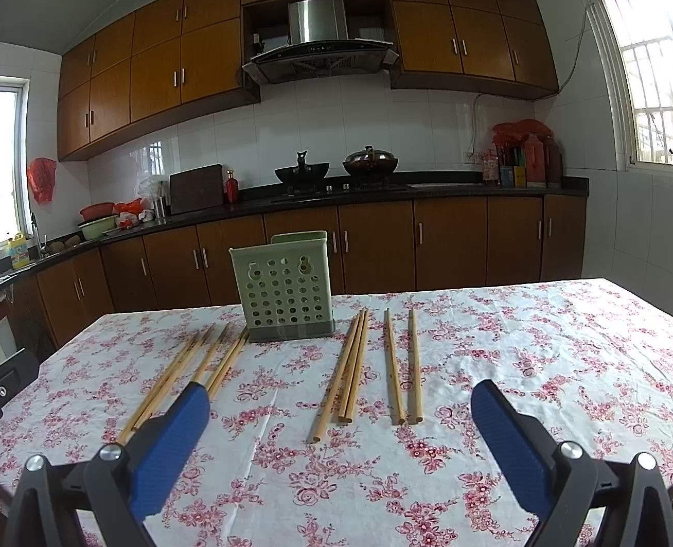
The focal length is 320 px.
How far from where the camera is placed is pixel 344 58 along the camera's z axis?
5.075ft

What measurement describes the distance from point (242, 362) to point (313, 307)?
0.406ft

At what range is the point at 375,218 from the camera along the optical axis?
155.3 centimetres

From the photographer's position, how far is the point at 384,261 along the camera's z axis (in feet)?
5.302

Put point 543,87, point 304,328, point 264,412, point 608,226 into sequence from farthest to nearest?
point 543,87 > point 608,226 > point 304,328 > point 264,412

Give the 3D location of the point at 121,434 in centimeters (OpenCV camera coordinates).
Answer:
(-23.7, 16.9, 25.2)

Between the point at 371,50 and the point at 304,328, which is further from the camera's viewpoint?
the point at 371,50

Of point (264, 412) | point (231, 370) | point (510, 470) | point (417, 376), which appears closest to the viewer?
point (510, 470)

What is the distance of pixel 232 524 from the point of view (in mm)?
167

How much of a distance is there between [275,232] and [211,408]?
1.335 meters

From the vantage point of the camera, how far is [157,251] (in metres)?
1.599

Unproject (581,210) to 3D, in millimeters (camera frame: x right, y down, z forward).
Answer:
(1503, -423, 1494)

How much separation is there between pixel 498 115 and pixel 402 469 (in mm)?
2401

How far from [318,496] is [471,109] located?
235.4 cm

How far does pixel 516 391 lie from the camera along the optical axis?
279 mm

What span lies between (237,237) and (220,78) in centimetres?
98.1

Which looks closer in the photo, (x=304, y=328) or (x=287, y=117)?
(x=304, y=328)

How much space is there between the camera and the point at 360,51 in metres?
1.444

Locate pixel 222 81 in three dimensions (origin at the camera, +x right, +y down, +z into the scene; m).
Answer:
(-0.662, -1.134, 1.518)

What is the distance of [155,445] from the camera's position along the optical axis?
6.8cm

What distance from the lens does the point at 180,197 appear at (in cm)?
199.8

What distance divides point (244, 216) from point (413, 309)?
4.092ft

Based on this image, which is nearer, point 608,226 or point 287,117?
point 608,226
